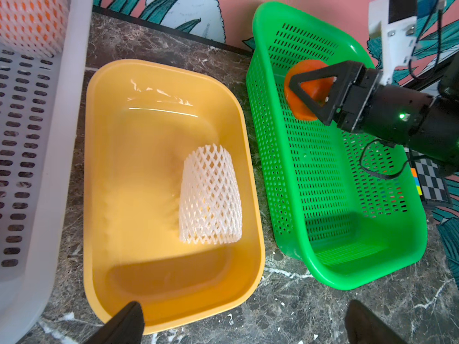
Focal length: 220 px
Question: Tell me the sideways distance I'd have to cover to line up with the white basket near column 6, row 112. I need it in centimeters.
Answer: left 23.3 cm

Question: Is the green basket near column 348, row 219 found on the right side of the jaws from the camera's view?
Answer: yes

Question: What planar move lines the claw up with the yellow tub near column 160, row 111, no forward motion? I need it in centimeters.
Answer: left 10.8 cm, up 4.3 cm

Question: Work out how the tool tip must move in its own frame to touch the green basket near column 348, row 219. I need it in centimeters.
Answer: right 19.7 cm, down 14.3 cm, forward 27.5 cm

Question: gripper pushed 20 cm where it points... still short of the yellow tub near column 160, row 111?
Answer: yes

